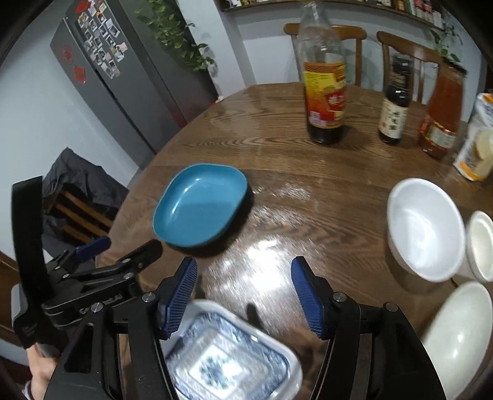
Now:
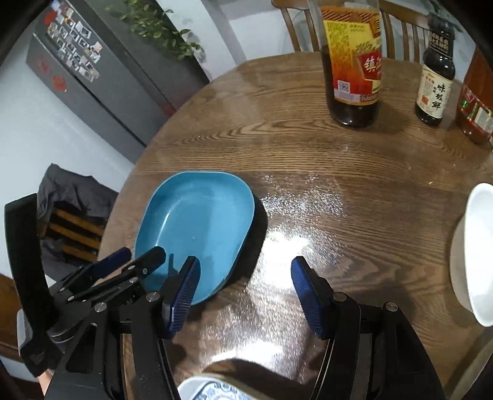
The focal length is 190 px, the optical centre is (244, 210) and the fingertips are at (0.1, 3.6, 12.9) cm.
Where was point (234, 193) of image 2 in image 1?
[233, 180]
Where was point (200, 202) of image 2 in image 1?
[207, 186]
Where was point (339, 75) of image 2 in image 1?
[312, 108]
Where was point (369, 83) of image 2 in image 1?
[332, 113]
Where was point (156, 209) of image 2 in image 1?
[174, 189]
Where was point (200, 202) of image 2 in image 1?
[208, 186]
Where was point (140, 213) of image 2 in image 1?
[158, 193]
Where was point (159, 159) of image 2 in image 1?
[176, 155]
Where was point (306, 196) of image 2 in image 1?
[283, 186]
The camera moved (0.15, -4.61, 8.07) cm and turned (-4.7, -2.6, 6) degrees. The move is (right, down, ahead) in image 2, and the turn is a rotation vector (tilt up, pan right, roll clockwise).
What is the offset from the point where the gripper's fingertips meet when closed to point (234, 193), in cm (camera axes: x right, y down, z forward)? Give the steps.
Same point in image 1: (233, 180)
Lens distortion: small
Corrected for the turn = (233, 180) rotated by (4.7, 2.6, -6) degrees = (238, 165)
Parallax in y = 165 - 193 = -28 px
Pixels from centre = 165 - 210 = -45 px
Depth = (focal length * move down - pixels from centre * move ahead) / parallax = (190 * (-4.61) - (-45) * 8.07) / (-28) = (-875.9 - (-363.15)) / (-28) = -512.75 / (-28) = 18.3 cm
Right of the camera = (x - centre x) * depth / focal length = (234 - 244) * 18.3 / 190 = -1.0 cm
Down from the camera = (y - centre y) * depth / focal length = (193 - 210) * 18.3 / 190 = -1.6 cm
From the fingertips = (right, down, depth) - fingertips = (-1.0, -1.6, 18.3) - (0.1, 3.6, 12.9) = (-1.1, -5.2, 5.4) cm
Between the fingers? no
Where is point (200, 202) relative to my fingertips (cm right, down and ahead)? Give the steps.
Same point in image 1: (207, 186)
Lens distortion: small
Corrected for the turn = (207, 186) rotated by (4.7, 2.6, -6) degrees = (212, 174)
Parallax in y = 174 - 202 = -28 px
Pixels from centre = 174 - 210 = -36 px
Depth = (focal length * move down - pixels from centre * move ahead) / parallax = (190 * (-4.61) - (-36) * 8.07) / (-28) = (-875.9 - (-290.52)) / (-28) = -585.38 / (-28) = 20.9 cm
Right of the camera: about -5.0 cm
Down from the camera: about -1.0 cm
From the fingertips = (right, down, depth) - fingertips = (-5.0, -1.0, 20.9) - (0.1, 3.6, 12.9) = (-5.1, -4.6, 8.0) cm
Between the fingers? no
